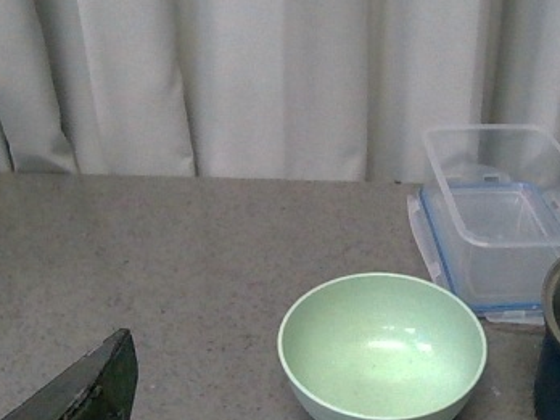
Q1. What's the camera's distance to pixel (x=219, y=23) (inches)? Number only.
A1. 24.6

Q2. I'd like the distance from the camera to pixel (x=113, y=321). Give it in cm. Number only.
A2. 52.6

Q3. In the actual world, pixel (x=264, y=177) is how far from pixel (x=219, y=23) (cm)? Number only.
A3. 17.5

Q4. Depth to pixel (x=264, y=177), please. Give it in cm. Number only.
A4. 71.4

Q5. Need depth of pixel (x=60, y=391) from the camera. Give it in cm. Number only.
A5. 8.6

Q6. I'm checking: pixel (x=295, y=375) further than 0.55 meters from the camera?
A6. No

